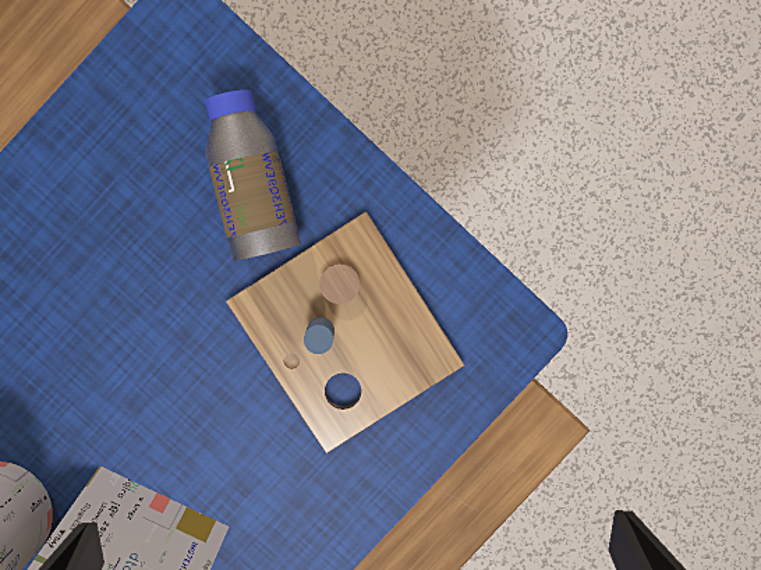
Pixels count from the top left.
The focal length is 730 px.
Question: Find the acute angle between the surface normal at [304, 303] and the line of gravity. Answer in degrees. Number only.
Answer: 0

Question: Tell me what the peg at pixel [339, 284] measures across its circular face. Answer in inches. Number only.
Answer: 1

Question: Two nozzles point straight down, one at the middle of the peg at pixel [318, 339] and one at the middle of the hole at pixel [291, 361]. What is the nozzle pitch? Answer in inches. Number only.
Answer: 1

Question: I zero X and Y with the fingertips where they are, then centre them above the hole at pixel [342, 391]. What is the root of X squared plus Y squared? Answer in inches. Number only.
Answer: 3

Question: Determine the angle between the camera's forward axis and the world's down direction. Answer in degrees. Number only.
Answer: 7

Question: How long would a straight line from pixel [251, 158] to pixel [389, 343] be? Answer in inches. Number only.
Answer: 6

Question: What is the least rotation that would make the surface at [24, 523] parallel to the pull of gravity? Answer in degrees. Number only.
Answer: 0

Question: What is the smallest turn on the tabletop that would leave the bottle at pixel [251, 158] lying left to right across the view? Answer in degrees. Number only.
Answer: 77

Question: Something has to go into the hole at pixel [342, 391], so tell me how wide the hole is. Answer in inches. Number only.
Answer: 1

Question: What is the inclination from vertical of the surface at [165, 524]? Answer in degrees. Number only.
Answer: 26

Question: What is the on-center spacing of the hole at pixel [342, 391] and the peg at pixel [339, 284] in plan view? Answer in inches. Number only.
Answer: 3

